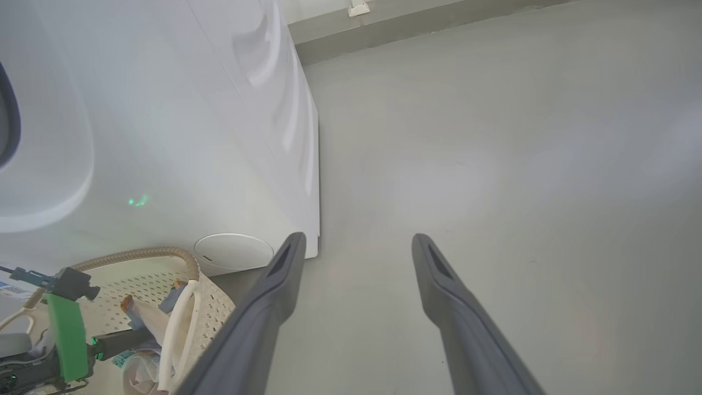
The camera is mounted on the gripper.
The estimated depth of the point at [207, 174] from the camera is 10 inches.
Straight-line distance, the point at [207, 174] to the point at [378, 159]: 13 inches.
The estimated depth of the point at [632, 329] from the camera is 10 inches.
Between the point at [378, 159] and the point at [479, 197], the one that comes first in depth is the point at [479, 197].
